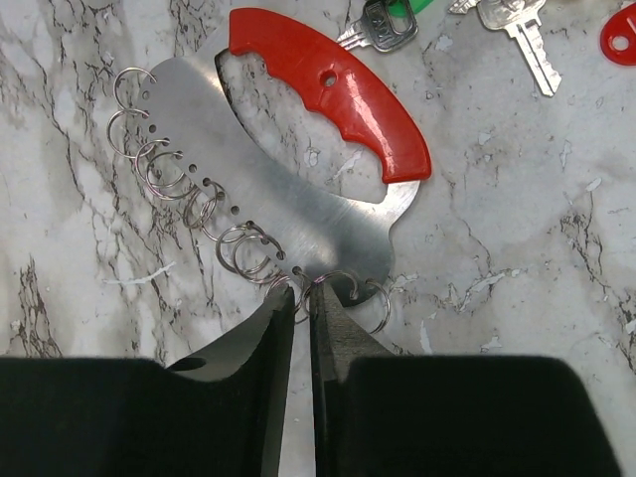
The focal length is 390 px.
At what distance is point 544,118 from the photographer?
0.153 metres

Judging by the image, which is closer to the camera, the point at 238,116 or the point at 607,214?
the point at 607,214

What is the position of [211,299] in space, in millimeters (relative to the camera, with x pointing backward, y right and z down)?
(-184, -52, 26)

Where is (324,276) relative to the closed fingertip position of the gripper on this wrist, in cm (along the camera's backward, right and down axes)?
(-2.1, 0.8, -0.4)

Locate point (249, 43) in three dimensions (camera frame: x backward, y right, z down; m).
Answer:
(-0.176, -0.033, -0.091)

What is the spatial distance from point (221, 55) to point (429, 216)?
0.124 m

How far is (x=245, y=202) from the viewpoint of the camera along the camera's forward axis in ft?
0.591

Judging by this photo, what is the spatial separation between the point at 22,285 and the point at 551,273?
259mm

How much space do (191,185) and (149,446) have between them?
0.547 ft

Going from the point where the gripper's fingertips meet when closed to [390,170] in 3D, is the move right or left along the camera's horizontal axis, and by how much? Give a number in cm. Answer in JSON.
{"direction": "right", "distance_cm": 3.5}

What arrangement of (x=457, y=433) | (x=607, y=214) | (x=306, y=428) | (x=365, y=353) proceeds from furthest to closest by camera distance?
(x=306, y=428) > (x=607, y=214) > (x=365, y=353) > (x=457, y=433)

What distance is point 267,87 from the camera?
18.0cm

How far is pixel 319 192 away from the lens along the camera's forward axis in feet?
0.566

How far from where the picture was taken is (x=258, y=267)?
178 millimetres

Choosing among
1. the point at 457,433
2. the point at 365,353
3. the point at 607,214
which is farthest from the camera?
the point at 607,214

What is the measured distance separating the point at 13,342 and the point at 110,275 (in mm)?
72

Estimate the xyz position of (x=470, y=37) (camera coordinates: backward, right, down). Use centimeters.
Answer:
(-16.0, 6.2, -8.6)

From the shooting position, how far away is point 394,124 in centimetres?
15.9

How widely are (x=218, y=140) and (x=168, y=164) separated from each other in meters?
0.029

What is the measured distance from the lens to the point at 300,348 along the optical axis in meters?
0.174

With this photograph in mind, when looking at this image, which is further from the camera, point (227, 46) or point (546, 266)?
point (227, 46)

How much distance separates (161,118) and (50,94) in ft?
0.236

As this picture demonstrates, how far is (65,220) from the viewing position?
204 millimetres

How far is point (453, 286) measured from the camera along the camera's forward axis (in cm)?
16.0

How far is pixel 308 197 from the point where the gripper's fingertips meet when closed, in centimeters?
4.6

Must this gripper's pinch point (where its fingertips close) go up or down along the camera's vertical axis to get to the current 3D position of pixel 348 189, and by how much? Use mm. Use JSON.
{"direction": "up", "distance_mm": 42}

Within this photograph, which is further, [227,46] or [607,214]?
[227,46]
